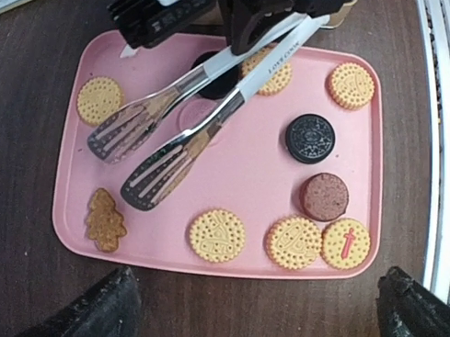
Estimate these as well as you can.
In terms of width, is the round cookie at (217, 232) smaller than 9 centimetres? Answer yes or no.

Yes

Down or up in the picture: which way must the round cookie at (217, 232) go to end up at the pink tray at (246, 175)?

Up

